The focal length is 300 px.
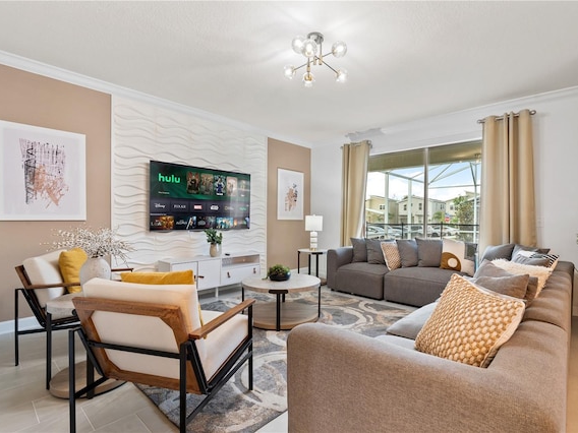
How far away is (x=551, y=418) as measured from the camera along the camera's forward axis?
0.67 meters

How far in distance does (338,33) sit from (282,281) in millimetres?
2421

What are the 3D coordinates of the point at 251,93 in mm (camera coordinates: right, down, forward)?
(-451, -1523, 3727)

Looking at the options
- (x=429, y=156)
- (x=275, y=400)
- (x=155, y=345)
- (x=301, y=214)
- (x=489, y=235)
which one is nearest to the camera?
(x=155, y=345)

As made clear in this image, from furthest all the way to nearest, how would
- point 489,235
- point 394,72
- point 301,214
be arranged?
1. point 301,214
2. point 489,235
3. point 394,72

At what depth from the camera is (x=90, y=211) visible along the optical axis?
3.51m

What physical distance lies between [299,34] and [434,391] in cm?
266

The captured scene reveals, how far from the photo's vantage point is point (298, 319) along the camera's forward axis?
3174 mm

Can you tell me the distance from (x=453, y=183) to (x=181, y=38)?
414 centimetres

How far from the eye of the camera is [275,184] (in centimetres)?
555

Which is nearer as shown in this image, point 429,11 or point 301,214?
point 429,11

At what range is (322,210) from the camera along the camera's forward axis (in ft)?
19.9

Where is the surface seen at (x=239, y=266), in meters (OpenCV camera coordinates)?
(-0.75, 0.77, 4.63)

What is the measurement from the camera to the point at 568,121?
11.4ft

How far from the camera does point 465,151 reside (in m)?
4.45

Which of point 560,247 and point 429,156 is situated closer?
point 560,247

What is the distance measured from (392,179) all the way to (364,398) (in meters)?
4.86

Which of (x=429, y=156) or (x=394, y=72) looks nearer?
(x=394, y=72)

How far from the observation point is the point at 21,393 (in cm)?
199

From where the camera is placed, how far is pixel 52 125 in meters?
3.26

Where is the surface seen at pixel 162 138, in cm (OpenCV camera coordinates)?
(-170, -105, 412)

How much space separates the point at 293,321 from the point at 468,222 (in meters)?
3.14

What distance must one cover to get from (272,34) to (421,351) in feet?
8.36
